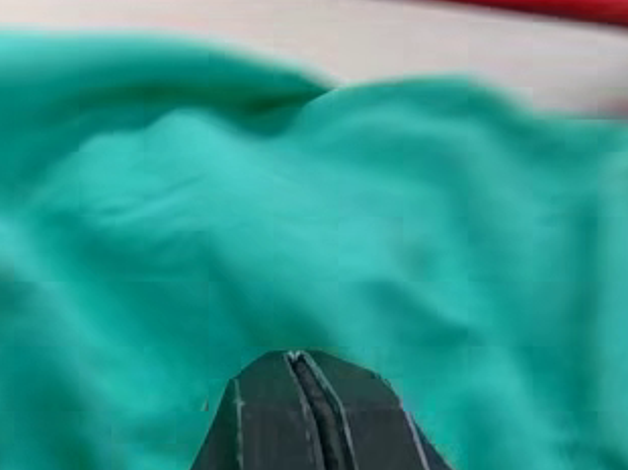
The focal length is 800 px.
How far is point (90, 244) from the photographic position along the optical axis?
0.360 feet

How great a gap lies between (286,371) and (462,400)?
0.038 metres

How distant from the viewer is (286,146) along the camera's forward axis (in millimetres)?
161

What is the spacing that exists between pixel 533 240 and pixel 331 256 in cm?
4.9

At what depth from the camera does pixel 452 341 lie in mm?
117

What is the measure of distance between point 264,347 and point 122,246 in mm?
25

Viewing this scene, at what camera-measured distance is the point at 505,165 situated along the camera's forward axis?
166 millimetres

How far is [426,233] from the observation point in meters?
0.142

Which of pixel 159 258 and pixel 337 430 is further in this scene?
pixel 159 258

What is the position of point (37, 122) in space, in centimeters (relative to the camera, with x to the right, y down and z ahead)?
(-4.7, -1.9, 13.3)

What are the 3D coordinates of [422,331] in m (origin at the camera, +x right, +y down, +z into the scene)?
(0.015, 0.014, 0.115)

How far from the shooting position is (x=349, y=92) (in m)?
0.178

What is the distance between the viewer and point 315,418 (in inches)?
2.86

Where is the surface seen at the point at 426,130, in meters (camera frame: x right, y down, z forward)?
(0.022, -0.021, 0.167)

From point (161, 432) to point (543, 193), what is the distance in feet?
0.331

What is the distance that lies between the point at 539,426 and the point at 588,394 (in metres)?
0.011

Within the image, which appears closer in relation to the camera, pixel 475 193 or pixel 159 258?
pixel 159 258

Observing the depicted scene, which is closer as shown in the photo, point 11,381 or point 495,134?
point 11,381

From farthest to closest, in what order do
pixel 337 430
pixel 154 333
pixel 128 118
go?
pixel 128 118 > pixel 154 333 > pixel 337 430

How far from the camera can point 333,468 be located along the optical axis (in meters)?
0.067

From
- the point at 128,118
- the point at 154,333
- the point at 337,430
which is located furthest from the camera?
the point at 128,118

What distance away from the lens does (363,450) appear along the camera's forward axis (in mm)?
69
